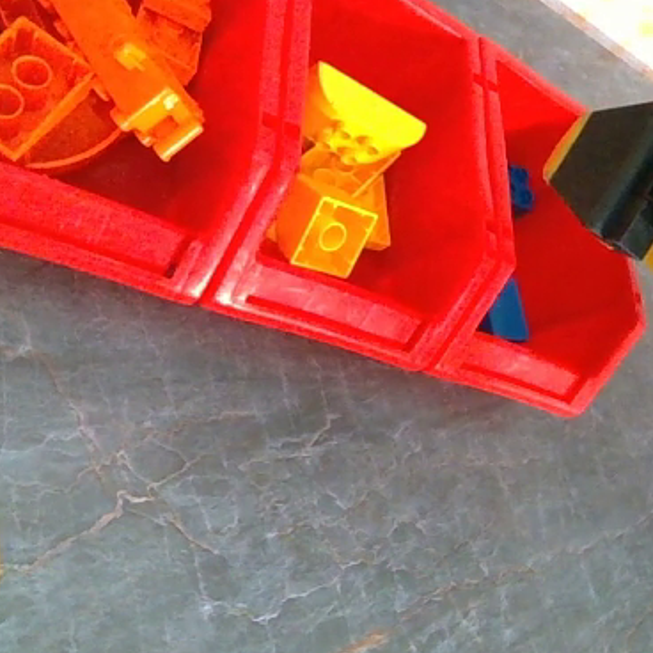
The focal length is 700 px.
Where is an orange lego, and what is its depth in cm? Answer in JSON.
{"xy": [155, 107], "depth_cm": 24.5}
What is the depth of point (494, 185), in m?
0.337
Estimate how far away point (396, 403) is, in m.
0.358
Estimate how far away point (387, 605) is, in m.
0.313
